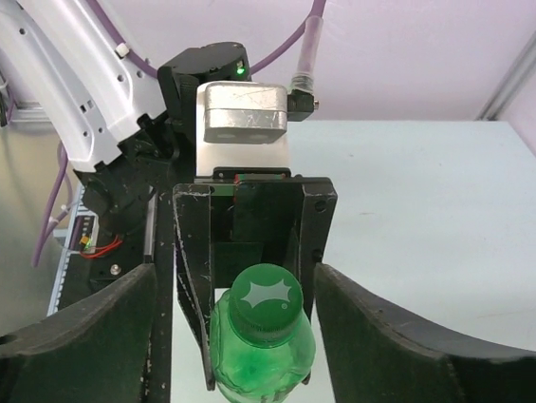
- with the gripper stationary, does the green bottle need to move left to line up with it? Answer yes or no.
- Yes
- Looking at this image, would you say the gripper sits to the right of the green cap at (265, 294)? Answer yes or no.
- No
